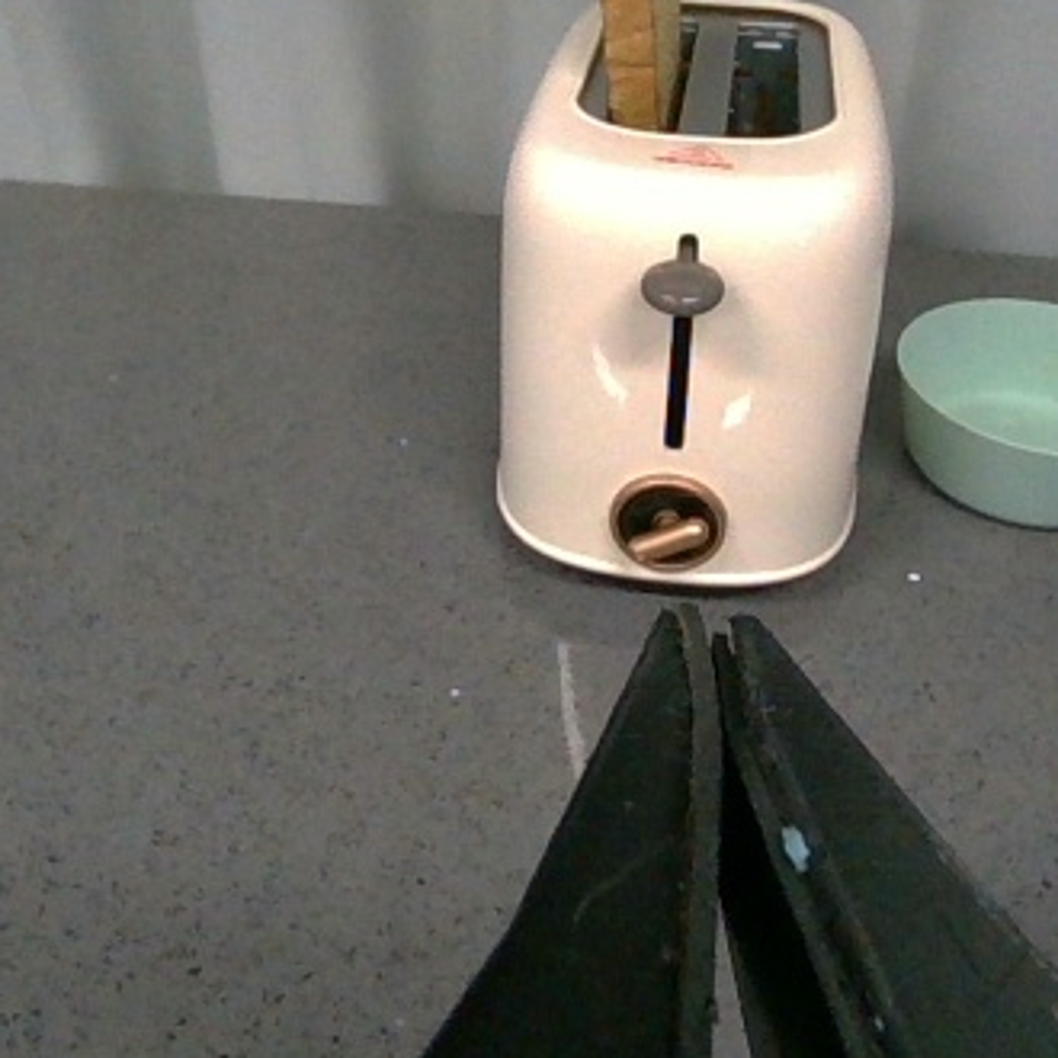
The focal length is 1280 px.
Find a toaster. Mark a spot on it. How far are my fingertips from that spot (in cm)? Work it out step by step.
Where the fingertips would meet: at (697, 656), depth ≈ 10.2 cm
Toaster: at (690, 270), depth ≈ 36.6 cm
Forward = object depth − fingertip depth = 36.6 − 10.2 = 26.4 cm
Right of the fingertips ≈ 2.1 cm
Down from the fingertips ≈ -5.4 cm
Straight-line distance = √(forward² + right² + down²) = √(26.4² + 2.1² + (-5.4)²) = 27.0 cm
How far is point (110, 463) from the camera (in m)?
0.529
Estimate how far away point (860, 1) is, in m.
0.650
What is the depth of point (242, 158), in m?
0.749
